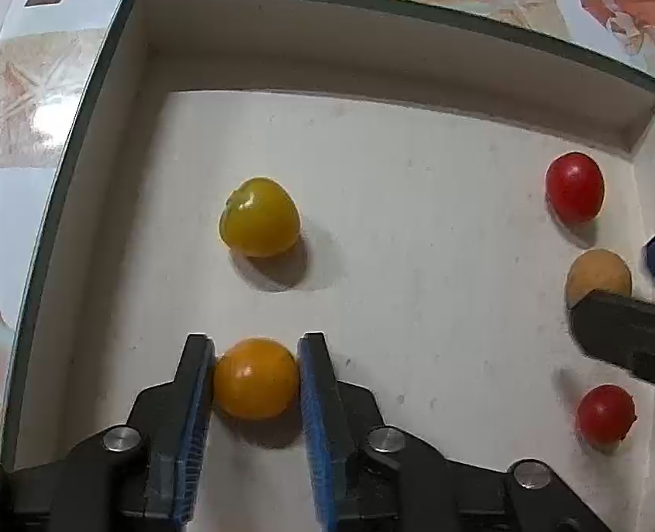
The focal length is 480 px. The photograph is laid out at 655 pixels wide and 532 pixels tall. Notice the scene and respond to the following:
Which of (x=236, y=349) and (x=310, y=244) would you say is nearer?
(x=236, y=349)

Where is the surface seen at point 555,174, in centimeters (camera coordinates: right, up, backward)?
(7.9, 2.9, -14.9)

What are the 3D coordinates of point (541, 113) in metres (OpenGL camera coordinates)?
(0.087, 0.058, -0.171)

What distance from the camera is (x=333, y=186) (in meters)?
0.149

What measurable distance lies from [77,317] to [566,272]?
159mm

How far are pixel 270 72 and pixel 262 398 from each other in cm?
11.0

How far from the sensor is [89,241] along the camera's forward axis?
0.127 metres

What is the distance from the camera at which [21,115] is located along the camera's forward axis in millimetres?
142

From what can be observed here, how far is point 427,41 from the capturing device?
0.486ft

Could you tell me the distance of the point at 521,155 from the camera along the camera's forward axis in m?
0.164

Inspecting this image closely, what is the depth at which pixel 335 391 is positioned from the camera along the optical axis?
0.099 meters

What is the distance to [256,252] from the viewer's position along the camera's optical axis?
0.423 ft

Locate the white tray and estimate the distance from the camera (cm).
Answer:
(408, 162), 15.6 cm

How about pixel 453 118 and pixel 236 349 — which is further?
pixel 453 118

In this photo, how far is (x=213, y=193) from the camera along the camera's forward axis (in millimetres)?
143

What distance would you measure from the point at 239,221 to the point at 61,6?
0.438ft

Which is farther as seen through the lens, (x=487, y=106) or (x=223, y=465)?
(x=487, y=106)

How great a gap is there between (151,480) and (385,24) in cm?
14.4
